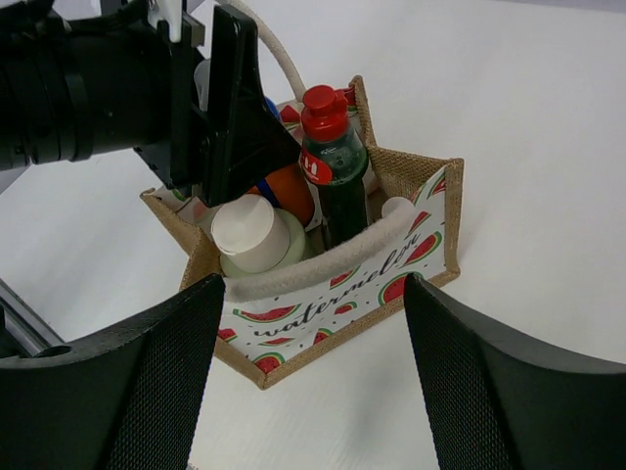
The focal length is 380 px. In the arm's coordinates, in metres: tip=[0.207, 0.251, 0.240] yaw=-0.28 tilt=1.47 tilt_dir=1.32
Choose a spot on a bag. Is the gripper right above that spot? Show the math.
Bag: at (286, 315)
Spot straight below the gripper: (384, 391)
Error right in the picture ≈ -0.050 m
Error up in the picture ≈ 0.030 m
Picture right, in the arm's axes = (cos(yaw), sin(yaw)) = (cos(-0.28), sin(-0.28)) = (0.961, -0.276)
Picture up, in the arm's axes = (-sin(yaw), cos(yaw)) = (0.276, 0.961)
Move = error right · picture right + error up · picture up = -0.050 · (0.961, -0.276) + 0.030 · (0.276, 0.961) = (-0.040, 0.043) m
Goal = tip + move = (0.207, 0.251) + (-0.040, 0.043) = (0.167, 0.294) m
Distance to move = √((-0.040)² + 0.043²) = 0.059 m
Lined up (within 0.02 m)? 0.059 ≥ 0.02, so no
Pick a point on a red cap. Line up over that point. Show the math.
Red cap: at (325, 113)
Spot straight below the gripper: (384, 391)
Error right in the picture ≈ 0.000 m
Error up in the picture ≈ 0.125 m
Picture right, in the arm's axes = (cos(yaw), sin(yaw)) = (cos(-0.28), sin(-0.28)) = (0.961, -0.276)
Picture up, in the arm's axes = (-sin(yaw), cos(yaw)) = (0.276, 0.961)
Move = error right · picture right + error up · picture up = 0.000 · (0.961, -0.276) + 0.125 · (0.276, 0.961) = (0.035, 0.120) m
Goal = tip + move = (0.207, 0.251) + (0.035, 0.120) = (0.242, 0.371) m
Distance to move = √(0.035² + 0.120²) = 0.125 m
Lined up to begin with (within 0.02 m)? 0.125 ≥ 0.02, so no
